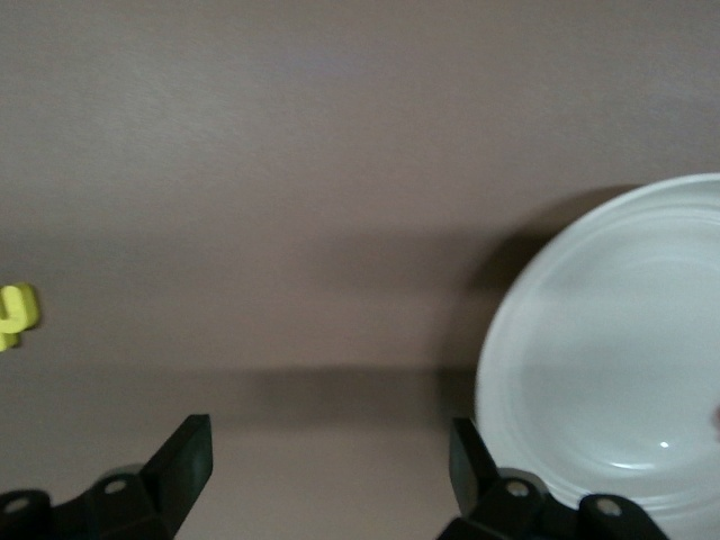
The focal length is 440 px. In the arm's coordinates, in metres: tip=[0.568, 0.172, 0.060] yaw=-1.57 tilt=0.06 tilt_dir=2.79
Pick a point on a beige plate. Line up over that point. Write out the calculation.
Beige plate: pixel (608, 371)
Spot straight below the gripper: (343, 364)
Error right in the image ≈ 0.137 m
Error up in the image ≈ -0.004 m
Image right, in the arm's axes = (cos(yaw), sin(yaw)) = (cos(-1.57), sin(-1.57)) = (0.001, -1.000)
Image up, in the arm's axes = (-sin(yaw), cos(yaw)) = (1.000, 0.001)
Move = error right · image right + error up · image up = 0.137 · (0.001, -1.000) + (-0.004) · (1.000, 0.001) = (-0.004, -0.137) m
New position = tip + move = (0.568, 0.172) + (-0.004, -0.137) = (0.564, 0.035) m
Distance to move = √((-0.004)² + (-0.137)²) = 0.137 m
Lined up already (within 0.02 m)? 0.137 ≥ 0.02, so no
